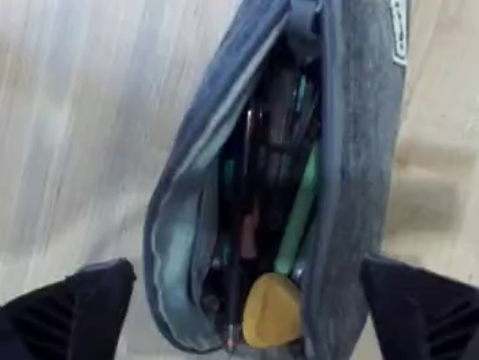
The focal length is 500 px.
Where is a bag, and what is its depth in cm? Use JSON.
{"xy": [348, 162], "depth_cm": 20.1}
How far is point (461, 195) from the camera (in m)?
0.286
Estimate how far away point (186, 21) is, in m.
0.282
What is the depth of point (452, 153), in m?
0.282
